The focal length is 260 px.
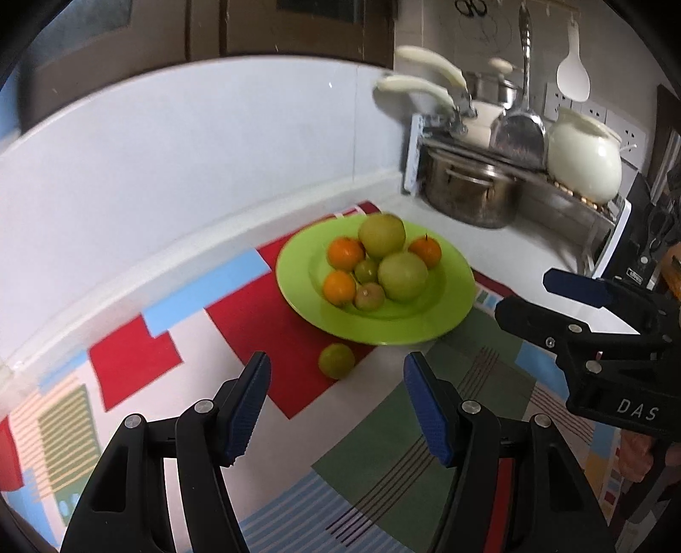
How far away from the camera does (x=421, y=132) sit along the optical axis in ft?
1.276

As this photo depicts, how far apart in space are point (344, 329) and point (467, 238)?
28.1 centimetres

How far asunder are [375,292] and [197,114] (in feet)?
0.824

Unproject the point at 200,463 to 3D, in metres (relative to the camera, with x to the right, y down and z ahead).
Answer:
(-0.035, 0.044, 0.049)

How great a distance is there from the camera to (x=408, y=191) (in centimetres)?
47.2

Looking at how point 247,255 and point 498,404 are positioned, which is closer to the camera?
point 498,404

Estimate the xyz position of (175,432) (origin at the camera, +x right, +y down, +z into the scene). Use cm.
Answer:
(-5.3, 4.7, 6.3)

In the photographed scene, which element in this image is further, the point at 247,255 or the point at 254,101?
the point at 247,255

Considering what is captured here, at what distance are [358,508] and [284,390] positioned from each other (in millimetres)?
108

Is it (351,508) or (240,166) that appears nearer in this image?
(351,508)

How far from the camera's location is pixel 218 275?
0.909 feet

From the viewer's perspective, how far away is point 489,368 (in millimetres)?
203

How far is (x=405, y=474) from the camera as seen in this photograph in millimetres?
143

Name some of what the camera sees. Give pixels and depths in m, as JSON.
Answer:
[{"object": "green plate", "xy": [447, 314], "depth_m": 0.232}, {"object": "patchwork mat", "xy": [383, 446], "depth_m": 0.160}]

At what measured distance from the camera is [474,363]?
8.21 inches

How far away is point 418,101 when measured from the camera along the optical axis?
0.398m

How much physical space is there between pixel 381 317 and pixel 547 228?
50.8 centimetres

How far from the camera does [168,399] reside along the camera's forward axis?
0.176m
